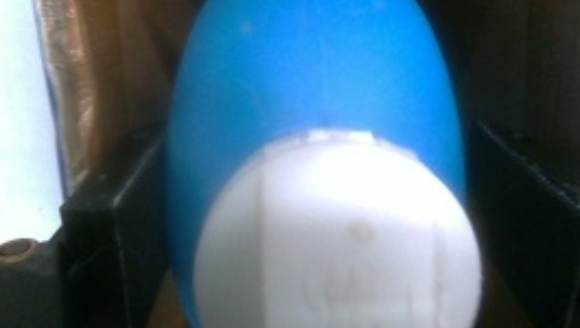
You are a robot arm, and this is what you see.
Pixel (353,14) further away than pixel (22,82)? no
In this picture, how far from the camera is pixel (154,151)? 7.9 centimeters
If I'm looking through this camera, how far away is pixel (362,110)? 6.6 centimeters
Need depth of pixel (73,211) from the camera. 6.4 centimeters
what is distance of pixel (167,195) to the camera 8.2 centimeters
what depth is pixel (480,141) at 9.2 centimeters
